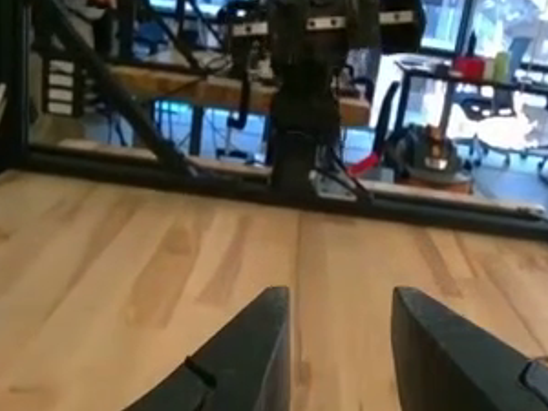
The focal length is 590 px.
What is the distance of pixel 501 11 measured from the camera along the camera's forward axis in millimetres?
4050

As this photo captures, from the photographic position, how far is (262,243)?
636 mm

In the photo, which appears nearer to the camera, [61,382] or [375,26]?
[61,382]

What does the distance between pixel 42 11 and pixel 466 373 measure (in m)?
0.741

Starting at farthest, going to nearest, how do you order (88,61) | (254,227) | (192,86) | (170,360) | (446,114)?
(446,114), (192,86), (88,61), (254,227), (170,360)

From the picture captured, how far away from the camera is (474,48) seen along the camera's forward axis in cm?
412.8

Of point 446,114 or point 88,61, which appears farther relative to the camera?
point 446,114

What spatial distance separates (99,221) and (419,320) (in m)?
0.581

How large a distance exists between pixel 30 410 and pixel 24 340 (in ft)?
0.251

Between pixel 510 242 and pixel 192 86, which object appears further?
pixel 192 86

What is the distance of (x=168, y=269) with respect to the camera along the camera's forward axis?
55.0cm

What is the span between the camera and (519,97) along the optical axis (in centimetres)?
395.7

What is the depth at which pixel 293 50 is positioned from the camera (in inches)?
21.90

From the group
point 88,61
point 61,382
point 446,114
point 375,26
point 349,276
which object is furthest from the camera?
point 446,114

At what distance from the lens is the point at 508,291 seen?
59.3 cm

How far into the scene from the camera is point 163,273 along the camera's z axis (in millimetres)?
540

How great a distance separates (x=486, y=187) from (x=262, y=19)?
331.7 centimetres

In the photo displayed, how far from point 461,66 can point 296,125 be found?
3396mm

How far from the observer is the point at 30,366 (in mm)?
390

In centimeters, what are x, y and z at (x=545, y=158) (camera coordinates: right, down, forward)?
(187.0, -32.6, 403.8)

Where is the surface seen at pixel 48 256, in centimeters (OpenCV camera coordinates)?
(-20.2, 4.6, 54.4)

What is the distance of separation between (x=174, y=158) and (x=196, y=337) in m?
0.357

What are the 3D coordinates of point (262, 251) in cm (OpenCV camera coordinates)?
(-1.2, 4.7, 61.4)
